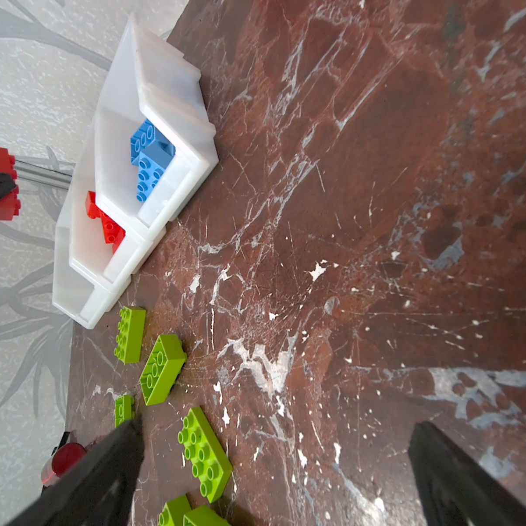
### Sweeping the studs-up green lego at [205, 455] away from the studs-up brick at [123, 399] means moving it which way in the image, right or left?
right

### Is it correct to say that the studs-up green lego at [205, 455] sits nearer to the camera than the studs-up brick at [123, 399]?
yes

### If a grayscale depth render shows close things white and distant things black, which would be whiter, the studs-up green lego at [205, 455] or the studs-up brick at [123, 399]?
the studs-up green lego

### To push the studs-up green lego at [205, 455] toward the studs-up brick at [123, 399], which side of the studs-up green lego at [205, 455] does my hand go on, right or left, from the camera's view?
right

